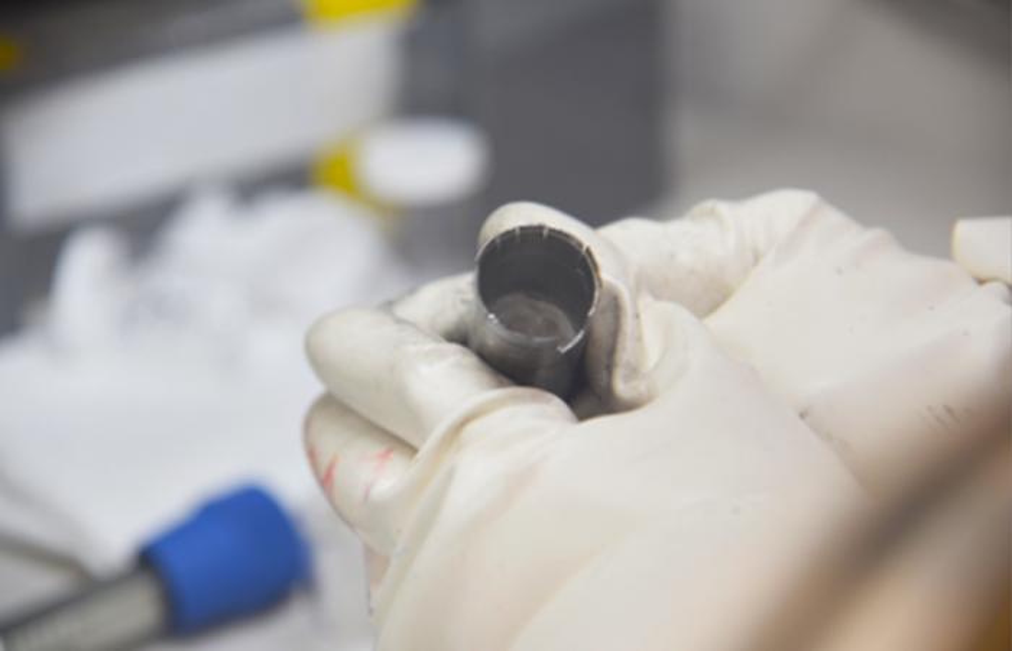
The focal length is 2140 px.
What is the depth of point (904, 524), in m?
0.317
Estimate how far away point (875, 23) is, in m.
0.486
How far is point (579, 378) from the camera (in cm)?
38.5
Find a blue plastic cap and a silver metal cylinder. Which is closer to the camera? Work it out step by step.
Blue plastic cap: pixel (227, 560), depth ≈ 60.2 cm
Silver metal cylinder: pixel (535, 305), depth ≈ 37.6 cm
Comparison: 37.6 < 60.2
Closer to the camera: silver metal cylinder
